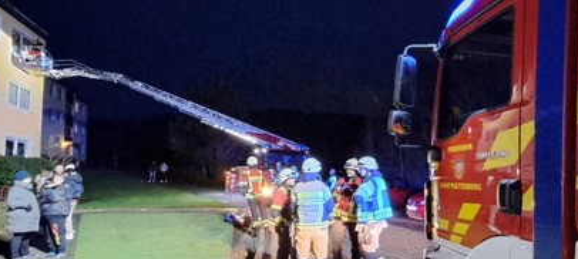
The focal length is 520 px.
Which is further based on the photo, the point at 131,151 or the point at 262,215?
the point at 131,151

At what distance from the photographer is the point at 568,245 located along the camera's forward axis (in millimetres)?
2283

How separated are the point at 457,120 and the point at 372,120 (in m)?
34.7

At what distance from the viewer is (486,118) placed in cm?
322

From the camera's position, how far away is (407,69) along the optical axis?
13.6ft

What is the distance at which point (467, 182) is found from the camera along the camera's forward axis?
344 centimetres

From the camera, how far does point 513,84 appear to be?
294cm

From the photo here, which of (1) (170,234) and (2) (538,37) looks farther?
(1) (170,234)

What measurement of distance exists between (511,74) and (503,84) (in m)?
0.13

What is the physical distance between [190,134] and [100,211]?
26.4 m

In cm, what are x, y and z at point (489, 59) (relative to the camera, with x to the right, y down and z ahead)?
(133, -47, 338)

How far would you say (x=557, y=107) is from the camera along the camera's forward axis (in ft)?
7.97

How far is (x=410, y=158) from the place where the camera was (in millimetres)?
33478

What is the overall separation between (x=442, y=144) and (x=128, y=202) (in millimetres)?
20123

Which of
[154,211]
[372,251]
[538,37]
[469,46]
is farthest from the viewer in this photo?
[154,211]

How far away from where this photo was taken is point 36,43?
87.8 ft

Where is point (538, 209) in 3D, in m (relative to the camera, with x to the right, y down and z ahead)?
(1.24, 0.40, 2.49)

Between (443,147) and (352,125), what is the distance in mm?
44775

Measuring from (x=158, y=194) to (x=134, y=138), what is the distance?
51.7 meters

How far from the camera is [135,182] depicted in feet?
127

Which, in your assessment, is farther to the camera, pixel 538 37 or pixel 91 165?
pixel 91 165

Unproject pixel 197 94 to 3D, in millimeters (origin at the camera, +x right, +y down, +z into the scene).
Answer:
(-7228, -2746, 42380)

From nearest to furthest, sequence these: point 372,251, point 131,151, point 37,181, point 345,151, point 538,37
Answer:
point 538,37 → point 372,251 → point 37,181 → point 345,151 → point 131,151
